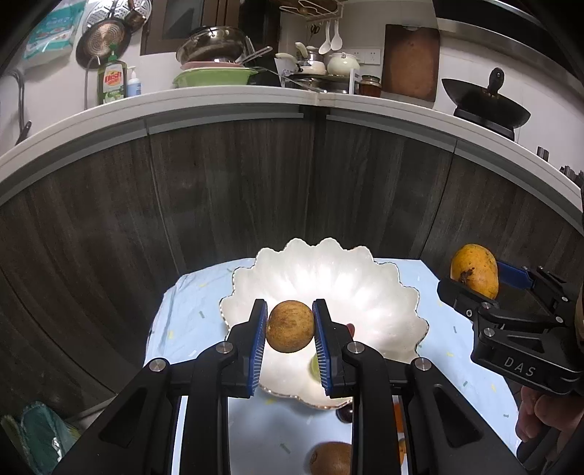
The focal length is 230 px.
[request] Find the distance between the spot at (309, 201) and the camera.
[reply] 70.4 centimeters
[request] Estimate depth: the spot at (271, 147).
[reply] 50.5 centimeters
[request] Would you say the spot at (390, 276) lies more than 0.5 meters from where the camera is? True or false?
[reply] false
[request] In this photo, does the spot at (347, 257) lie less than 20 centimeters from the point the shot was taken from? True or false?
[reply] false
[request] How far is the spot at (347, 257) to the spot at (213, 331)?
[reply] 25.4 centimeters
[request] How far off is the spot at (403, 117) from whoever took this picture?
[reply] 37.0 centimeters
